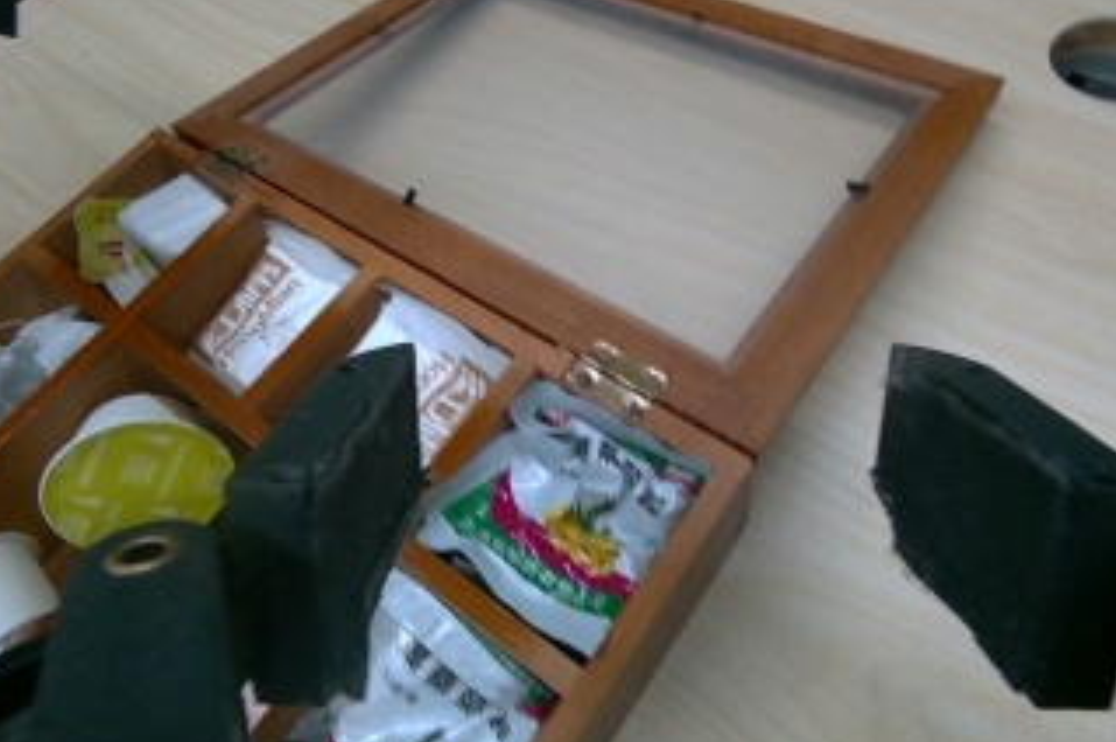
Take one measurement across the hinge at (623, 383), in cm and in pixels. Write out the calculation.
Physical size ~ 2.3 cm
Edge pixels: (578, 361), (653, 398)
Size in the image = sqrt((653 - 578)**2 + (398 - 361)**2) = 84 px
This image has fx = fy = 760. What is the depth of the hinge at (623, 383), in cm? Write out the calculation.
Distance = focal length * physical size / size in the image = 760 * 2.3 / 84 = 20.8 cm
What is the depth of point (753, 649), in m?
0.214
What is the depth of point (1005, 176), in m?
0.280
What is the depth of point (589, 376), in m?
0.206
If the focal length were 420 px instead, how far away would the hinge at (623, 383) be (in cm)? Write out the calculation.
Distance = focal length * physical size / size in the image = 420 * 2.3 / 84 = 11.5 cm
